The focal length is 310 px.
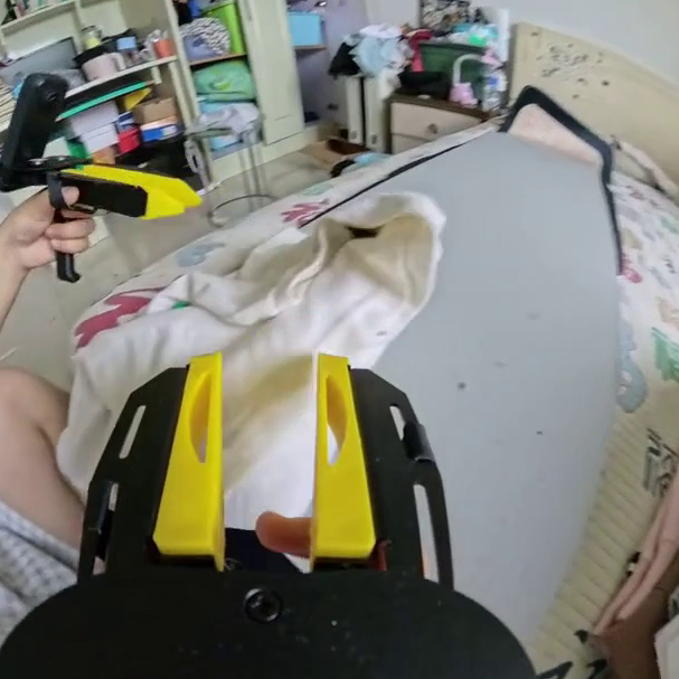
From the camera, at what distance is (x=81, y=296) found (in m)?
1.177

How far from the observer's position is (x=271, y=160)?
2.159m

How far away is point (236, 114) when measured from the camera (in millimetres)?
1073

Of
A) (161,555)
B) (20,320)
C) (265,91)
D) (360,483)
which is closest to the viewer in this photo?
(161,555)

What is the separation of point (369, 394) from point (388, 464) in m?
0.026

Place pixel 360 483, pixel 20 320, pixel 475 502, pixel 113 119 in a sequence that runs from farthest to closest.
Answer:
1. pixel 113 119
2. pixel 20 320
3. pixel 475 502
4. pixel 360 483

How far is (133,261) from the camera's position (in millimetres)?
1346

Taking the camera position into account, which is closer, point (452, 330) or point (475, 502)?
point (475, 502)

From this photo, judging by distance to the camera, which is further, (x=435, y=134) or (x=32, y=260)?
(x=435, y=134)

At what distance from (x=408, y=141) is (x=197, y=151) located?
46.03 inches

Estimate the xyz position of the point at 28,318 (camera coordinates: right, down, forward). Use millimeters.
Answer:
(-1556, -145, 1079)

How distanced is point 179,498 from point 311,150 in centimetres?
232.6

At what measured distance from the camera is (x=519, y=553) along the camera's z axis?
170 millimetres

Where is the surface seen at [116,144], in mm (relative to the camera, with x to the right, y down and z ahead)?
(-1409, -1370, 1542)

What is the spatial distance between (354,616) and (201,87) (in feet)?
7.965

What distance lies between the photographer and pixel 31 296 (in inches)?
46.87

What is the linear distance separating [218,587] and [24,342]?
1.705 metres

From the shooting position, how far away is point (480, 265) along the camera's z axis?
38.1 centimetres

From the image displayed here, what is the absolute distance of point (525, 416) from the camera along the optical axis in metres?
0.242

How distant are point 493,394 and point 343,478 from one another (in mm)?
227

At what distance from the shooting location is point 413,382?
0.263 meters

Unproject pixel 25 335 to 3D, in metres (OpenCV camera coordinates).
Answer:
(-1.479, -0.053, 1.003)

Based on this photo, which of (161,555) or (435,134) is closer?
(161,555)
